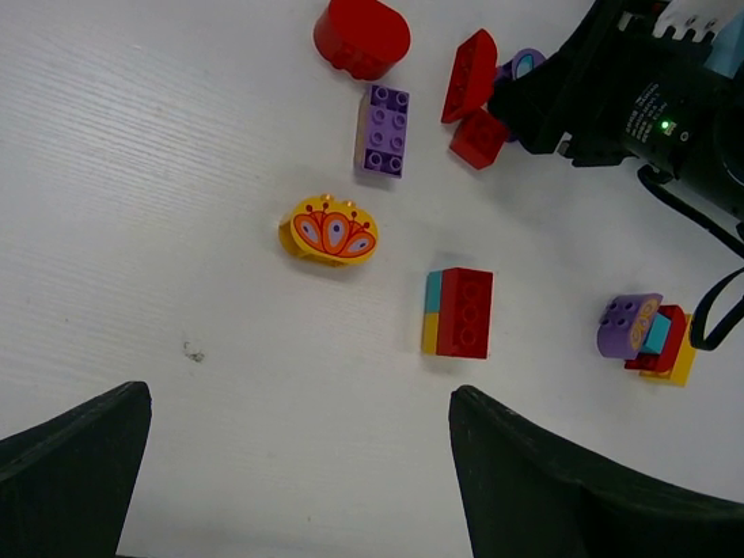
> Which sideways nudge to the purple brick seen at (629, 315) is the risky one with the yellow brick seen at (431, 319) nearby, left or right from the camera's view?
left
> If paint floods the photo upward from the bottom, does the yellow-orange lego seen at (327, 231) stay clear of it longer than the yellow brick seen at (431, 319)?
yes
> After a horizontal flip of the picture, would the purple brick seen at (629, 315) sit further to the right or left than the yellow brick seen at (431, 319)?
left
